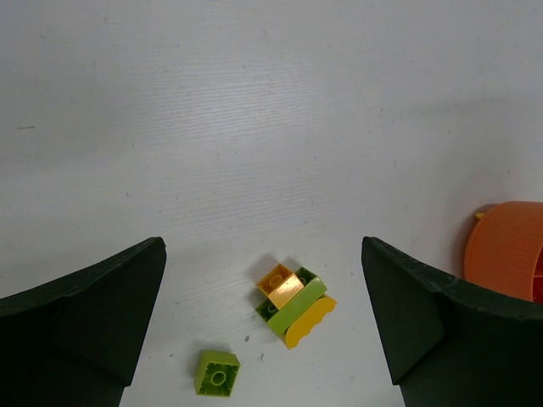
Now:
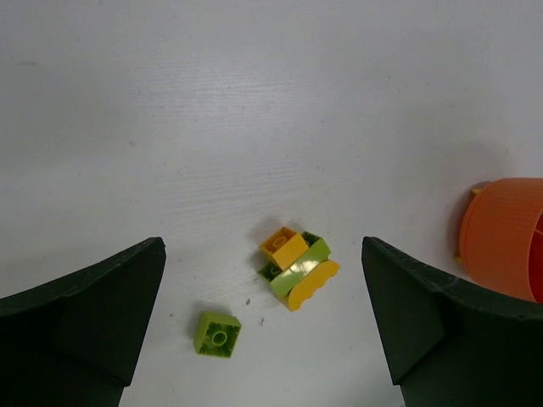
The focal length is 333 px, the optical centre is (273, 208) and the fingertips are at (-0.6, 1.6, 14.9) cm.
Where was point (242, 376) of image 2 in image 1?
out of view
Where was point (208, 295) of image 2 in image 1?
[207, 334]
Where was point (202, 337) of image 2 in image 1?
[201, 377]
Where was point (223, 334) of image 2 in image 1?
[222, 374]
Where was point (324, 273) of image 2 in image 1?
[321, 309]
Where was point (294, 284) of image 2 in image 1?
[292, 321]
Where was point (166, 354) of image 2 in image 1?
[167, 394]
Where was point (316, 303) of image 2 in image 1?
[314, 339]
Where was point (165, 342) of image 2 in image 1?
[165, 383]
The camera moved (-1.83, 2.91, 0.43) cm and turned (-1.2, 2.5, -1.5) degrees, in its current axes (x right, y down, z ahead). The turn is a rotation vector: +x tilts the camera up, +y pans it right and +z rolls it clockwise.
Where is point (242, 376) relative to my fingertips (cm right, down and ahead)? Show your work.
Match in image 1: out of view, so can't triangulate
Depth by eye ≈ 32.4 cm
Right of the camera ≈ -3.1 cm
Down from the camera ≈ 16.5 cm
From the fingertips = (right, down, depth) - fingertips = (-3.1, 16.5, 32.4) - (-0.6, 1.6, 14.9) = (-2.5, 14.9, 17.5) cm
Between the fingers? no
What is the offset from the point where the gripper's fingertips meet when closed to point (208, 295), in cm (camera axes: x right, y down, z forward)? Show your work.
Match in image 1: (207, 334)
Lens distortion: small
Without the rotation = (207, 334) rotated by (1.2, -2.5, 1.5) degrees = (189, 325)
Disparity in y = 325 - 295 = 30 px
Pixels from centre = 325 - 208 = 117 px
Depth = (focal length · move down - pixels from centre · move ahead) / disparity = (333 · 2.91 - 117 · 0.43) / 30 = (969.03 - 50.31) / 30 = 918.72 / 30 = 30.6 cm
Right of the camera ≈ -6.1 cm
Down from the camera ≈ 8.1 cm
From the fingertips = (right, down, depth) - fingertips = (-6.1, 8.1, 30.6) - (-0.6, 1.6, 14.9) = (-5.5, 6.5, 15.7) cm
Between the fingers? no
